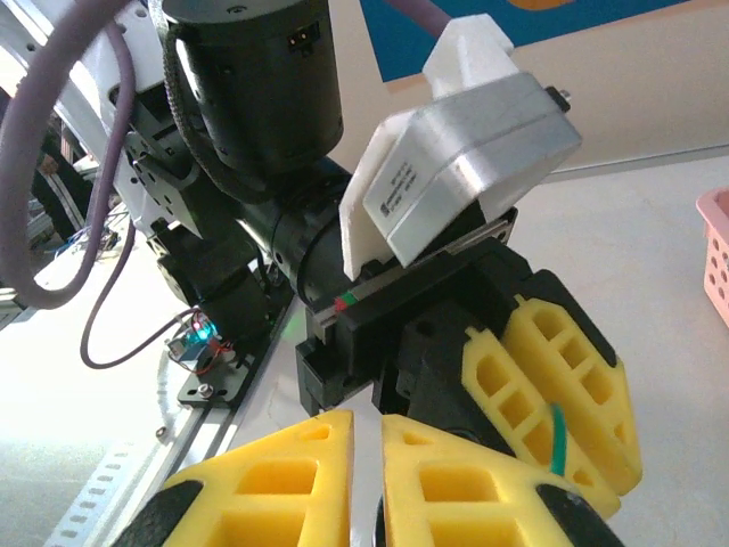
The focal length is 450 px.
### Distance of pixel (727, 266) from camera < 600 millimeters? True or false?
true

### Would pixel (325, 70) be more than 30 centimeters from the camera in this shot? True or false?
false

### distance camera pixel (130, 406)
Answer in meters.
0.442 meters

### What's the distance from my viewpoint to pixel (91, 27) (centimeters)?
10.5 centimeters

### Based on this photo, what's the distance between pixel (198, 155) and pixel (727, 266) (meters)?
0.315 meters

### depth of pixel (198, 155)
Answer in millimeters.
180 millimeters

